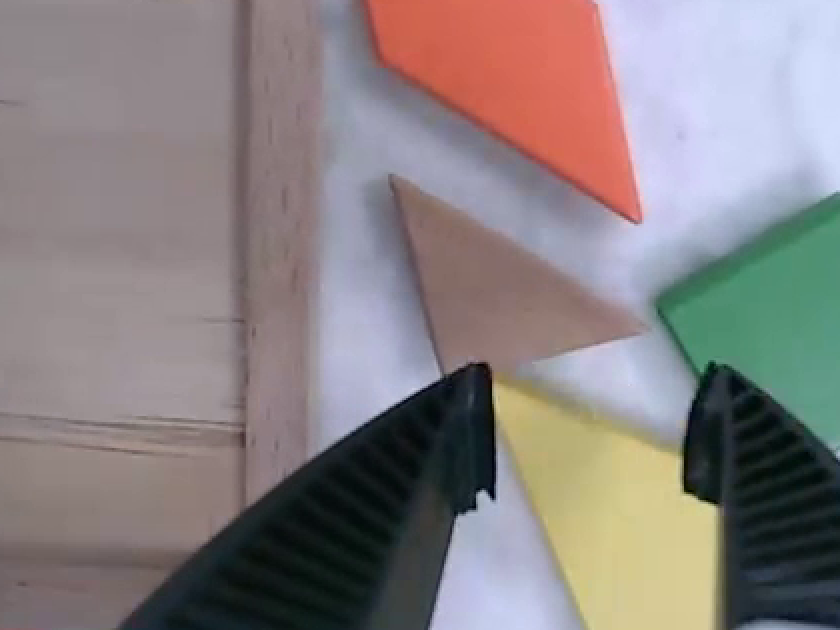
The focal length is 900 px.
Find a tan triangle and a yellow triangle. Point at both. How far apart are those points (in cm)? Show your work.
Tan triangle: at (499, 305), depth ≈ 14.4 cm
Yellow triangle: at (627, 563), depth ≈ 15.1 cm
Gap in the image plane ≈ 4.8 cm
Depth gap = 15.1 - 14.4 = 0.7 cm
Straight-line distance = √(gap in the image plane² + depth gap²) = √(4.8² + 0.7²) = 4.9 cm
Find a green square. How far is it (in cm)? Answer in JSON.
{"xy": [807, 317], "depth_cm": 14.3}
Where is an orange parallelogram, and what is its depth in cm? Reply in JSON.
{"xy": [487, 21], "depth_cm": 13.7}
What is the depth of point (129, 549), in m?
0.158
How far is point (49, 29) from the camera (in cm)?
14.4
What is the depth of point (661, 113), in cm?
14.7
